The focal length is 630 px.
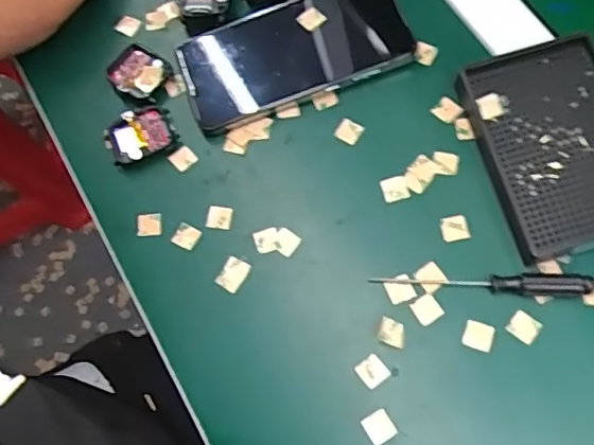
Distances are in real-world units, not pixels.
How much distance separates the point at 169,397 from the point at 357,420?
23.7 cm

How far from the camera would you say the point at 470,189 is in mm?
412

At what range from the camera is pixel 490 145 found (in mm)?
412

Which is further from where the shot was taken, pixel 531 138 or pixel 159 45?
pixel 159 45

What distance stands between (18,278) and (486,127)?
1.04 metres

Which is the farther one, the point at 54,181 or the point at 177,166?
the point at 54,181

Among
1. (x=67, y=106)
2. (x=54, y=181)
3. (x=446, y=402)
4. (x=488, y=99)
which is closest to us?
(x=446, y=402)

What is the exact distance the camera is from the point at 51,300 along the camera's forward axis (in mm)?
1187

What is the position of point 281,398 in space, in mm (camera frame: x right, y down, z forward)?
(-9, 109, 388)

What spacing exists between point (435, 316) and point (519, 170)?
107 mm

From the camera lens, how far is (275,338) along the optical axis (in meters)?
0.40

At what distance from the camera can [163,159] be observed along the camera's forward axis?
44.4 centimetres

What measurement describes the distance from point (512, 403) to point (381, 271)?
0.11 m

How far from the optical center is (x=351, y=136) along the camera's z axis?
434 mm

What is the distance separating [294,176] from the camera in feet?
1.42

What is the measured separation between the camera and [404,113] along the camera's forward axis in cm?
43.6

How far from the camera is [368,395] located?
1.239 feet

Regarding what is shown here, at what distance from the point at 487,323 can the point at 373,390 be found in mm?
80

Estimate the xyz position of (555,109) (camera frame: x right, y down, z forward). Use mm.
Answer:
(167, -73, 407)

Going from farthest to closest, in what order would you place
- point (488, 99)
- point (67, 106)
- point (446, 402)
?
1. point (67, 106)
2. point (488, 99)
3. point (446, 402)

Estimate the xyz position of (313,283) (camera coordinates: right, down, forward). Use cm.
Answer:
(1.1, 3.9, 40.5)

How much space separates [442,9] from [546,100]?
150mm

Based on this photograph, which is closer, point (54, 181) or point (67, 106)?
point (67, 106)
